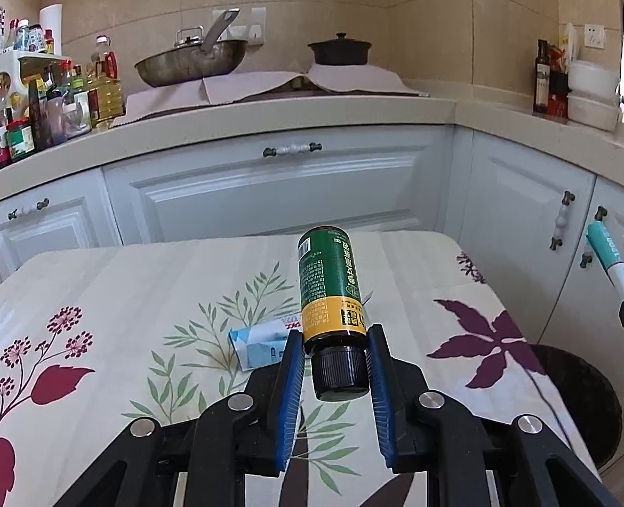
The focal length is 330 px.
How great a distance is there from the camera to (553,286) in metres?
0.519

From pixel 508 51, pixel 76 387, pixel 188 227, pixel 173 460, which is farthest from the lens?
pixel 508 51

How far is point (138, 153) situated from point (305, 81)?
0.373m

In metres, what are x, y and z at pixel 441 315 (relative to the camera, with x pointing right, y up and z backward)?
(0.126, -0.061, -0.298)

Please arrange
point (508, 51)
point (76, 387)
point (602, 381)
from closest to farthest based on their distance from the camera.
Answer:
point (76, 387) < point (602, 381) < point (508, 51)

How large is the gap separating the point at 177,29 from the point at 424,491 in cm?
127.1

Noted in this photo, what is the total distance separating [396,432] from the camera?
6.8 cm

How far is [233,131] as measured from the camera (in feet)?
1.879

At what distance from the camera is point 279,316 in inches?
12.43

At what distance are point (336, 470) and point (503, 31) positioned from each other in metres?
1.077

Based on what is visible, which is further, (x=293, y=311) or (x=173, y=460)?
(x=293, y=311)

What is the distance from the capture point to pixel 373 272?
1.221 feet

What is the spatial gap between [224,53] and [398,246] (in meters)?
0.639

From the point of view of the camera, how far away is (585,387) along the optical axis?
380mm

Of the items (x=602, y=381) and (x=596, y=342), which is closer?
(x=602, y=381)

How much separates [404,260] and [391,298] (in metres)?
0.081

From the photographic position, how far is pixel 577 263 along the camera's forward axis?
455 mm

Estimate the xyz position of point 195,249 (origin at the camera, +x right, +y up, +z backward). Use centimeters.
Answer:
(-16.6, 0.6, -44.5)

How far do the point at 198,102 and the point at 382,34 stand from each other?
84.9cm

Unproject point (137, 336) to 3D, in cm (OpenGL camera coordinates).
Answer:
(-17.9, -8.3, -29.1)

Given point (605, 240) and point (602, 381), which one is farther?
point (602, 381)

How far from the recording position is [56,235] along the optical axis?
21.33 inches

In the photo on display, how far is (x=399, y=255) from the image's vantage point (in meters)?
0.402
